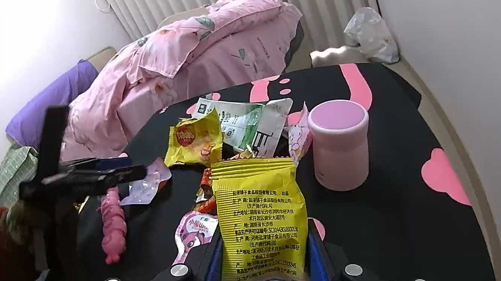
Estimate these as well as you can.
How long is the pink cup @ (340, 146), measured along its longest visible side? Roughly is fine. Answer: 0.08 meters
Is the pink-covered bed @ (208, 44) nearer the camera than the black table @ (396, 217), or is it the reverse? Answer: the black table
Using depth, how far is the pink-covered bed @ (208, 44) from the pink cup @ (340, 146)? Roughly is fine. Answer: 0.50 meters
